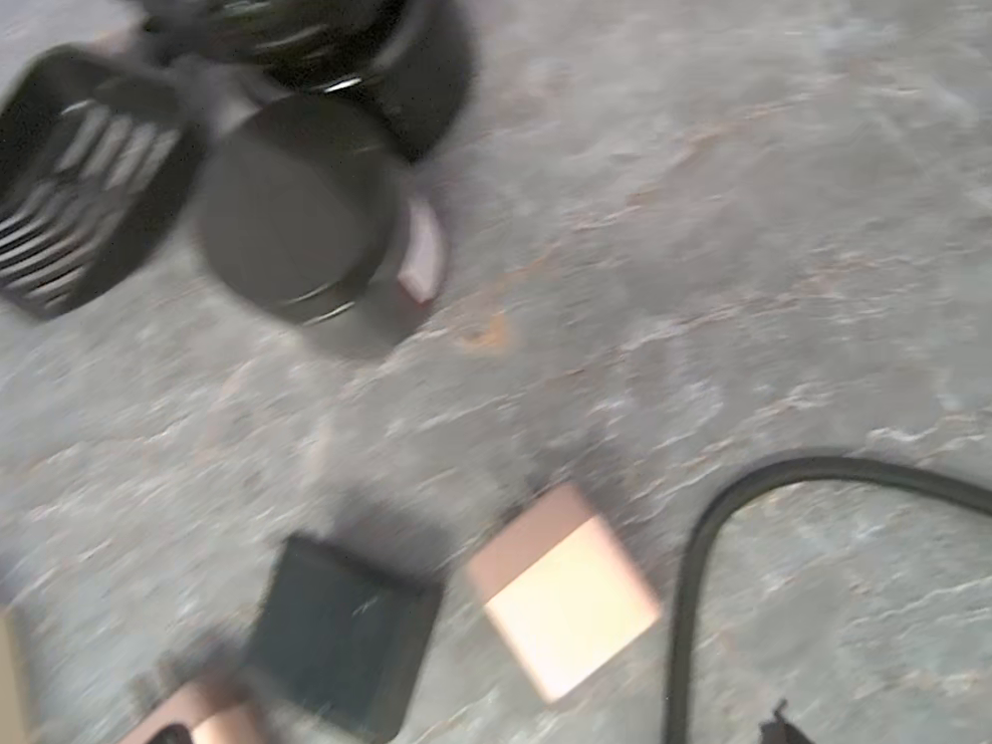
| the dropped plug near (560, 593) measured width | 4 cm |
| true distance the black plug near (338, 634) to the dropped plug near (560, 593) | 7 cm |
